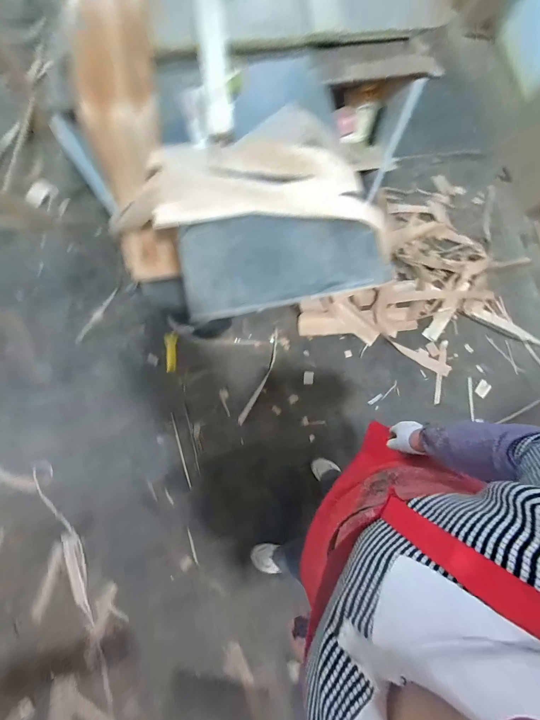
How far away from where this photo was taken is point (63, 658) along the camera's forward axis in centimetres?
119.6

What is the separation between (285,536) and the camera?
49.08 inches

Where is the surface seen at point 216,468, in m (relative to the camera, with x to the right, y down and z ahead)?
(-0.256, 0.522, 1.356)

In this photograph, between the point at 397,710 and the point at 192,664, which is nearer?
the point at 397,710

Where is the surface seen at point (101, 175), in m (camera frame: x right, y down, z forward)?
(-0.629, -0.687, 1.051)

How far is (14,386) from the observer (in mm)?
1443

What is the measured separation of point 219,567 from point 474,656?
138.5 centimetres

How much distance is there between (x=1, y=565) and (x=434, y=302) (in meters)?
2.40

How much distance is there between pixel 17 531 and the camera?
1.22 m

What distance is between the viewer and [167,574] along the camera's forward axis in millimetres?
1256

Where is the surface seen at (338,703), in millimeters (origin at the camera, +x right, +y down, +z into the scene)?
(56, 279, 229)

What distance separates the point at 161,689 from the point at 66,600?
541mm

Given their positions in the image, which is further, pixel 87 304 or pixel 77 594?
pixel 87 304

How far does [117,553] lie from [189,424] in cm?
66.8

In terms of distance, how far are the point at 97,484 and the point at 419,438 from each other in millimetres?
1461

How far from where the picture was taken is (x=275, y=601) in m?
1.20

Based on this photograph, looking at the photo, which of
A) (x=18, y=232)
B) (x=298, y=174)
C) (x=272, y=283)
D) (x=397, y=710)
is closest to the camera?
(x=397, y=710)

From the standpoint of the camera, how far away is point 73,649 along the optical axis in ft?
3.95

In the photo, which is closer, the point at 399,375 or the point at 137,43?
the point at 137,43

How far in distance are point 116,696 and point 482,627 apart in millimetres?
1799

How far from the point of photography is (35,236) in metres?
1.64

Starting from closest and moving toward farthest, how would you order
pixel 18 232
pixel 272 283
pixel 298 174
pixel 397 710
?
pixel 397 710 < pixel 272 283 < pixel 298 174 < pixel 18 232

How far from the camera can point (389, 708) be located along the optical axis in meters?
0.20
